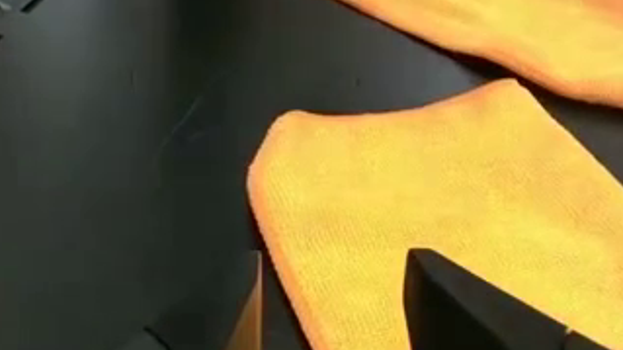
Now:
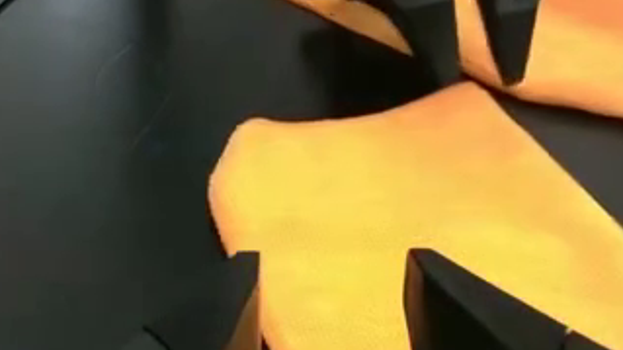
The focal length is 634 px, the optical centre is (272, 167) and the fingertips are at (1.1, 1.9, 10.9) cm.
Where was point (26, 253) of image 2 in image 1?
[66, 241]
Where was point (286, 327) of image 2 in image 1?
[325, 319]
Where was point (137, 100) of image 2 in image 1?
[176, 91]
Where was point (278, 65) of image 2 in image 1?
[319, 59]
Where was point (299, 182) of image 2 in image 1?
[338, 175]
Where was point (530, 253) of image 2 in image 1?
[570, 252]
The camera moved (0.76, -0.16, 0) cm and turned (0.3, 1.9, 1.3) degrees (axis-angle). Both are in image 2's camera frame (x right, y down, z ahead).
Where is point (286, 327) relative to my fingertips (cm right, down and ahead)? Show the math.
Match in image 1: (325, 319)
Lens distortion: small
Without the rotation = (325, 319) rotated by (-0.3, -1.9, -1.3) degrees = (307, 321)
Parallax in x = 307 − 286 = 21 px
Pixels from centre = 307 − 272 = 35 px
Depth = (focal length × move right − pixels from centre × move ahead) ÷ parallax = (634 × 0.76 − 35 × 0) ÷ 21 = (481.84 − 0) ÷ 21 = 481.84 ÷ 21 = 22.9 cm
Right of the camera = (x − centre x) × depth ÷ focal length = (286 − 272) × 22.9 ÷ 634 = 0.5 cm
Down from the camera = (y − centre y) × depth ÷ focal length = (327 − 167) × 22.9 ÷ 634 = 5.8 cm
Offset = (right, down, depth) − fingertips = (0.5, 5.8, 22.9) − (1.1, 1.9, 10.9) = (-0.6, 3.9, 12.0) cm
Would closing now pinch that exact spot? no
